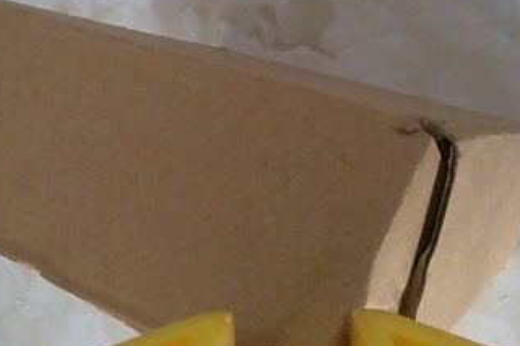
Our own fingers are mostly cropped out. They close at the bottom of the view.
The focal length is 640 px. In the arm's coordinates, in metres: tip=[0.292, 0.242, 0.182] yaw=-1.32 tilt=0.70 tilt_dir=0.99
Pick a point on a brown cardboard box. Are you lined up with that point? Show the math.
Brown cardboard box: pixel (176, 179)
Where the gripper would land if lowered vertically: (293, 342)
Offset right in the image ≈ -0.028 m
Offset up in the image ≈ 0.022 m
Image right, in the arm's axes = (cos(yaw), sin(yaw)) = (cos(-1.32), sin(-1.32)) = (0.248, -0.969)
Image up, in the arm's axes = (-sin(yaw), cos(yaw)) = (0.969, 0.248)
Move = offset right × image right + offset up × image up = -0.028 × (0.248, -0.969) + 0.022 × (0.969, 0.248) = (0.014, 0.033) m
Goal = tip + move = (0.292, 0.242) + (0.014, 0.033) = (0.306, 0.275) m
Distance to move = √(0.014² + 0.033²) = 0.036 m
Lined up (within 0.02 m)? 0.036 ≥ 0.02, so no
